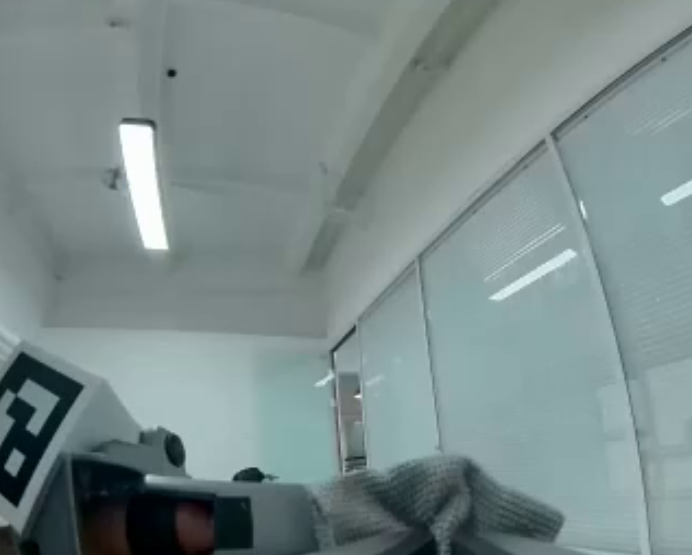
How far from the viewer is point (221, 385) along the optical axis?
3.161 metres

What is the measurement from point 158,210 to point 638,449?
9.600ft

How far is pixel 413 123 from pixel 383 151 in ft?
1.297

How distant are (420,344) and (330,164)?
5.466 feet

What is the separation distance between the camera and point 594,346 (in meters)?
0.865

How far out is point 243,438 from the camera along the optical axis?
2952mm

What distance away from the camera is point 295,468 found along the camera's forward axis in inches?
114.53

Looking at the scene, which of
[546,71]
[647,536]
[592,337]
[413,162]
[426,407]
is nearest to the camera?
[647,536]

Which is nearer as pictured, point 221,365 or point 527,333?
point 527,333

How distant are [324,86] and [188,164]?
1254mm

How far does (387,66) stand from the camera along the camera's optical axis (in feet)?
6.745

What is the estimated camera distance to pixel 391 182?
271.1 cm

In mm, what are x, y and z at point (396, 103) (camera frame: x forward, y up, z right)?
(2470, 1315, 315)

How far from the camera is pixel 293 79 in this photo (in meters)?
2.314

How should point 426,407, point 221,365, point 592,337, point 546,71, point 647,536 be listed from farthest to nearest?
point 221,365 > point 426,407 > point 546,71 > point 592,337 > point 647,536

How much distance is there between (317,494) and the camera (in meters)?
0.109

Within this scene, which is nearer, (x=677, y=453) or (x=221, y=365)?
(x=677, y=453)

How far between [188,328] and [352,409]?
1827 mm

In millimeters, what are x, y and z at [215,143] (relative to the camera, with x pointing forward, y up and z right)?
(2684, 1057, -1040)

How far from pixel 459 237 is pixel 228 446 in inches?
106.70

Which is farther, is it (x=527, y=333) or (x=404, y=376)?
(x=404, y=376)

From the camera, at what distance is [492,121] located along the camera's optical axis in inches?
64.60

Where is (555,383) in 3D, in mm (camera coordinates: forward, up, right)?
(983, -362, 746)
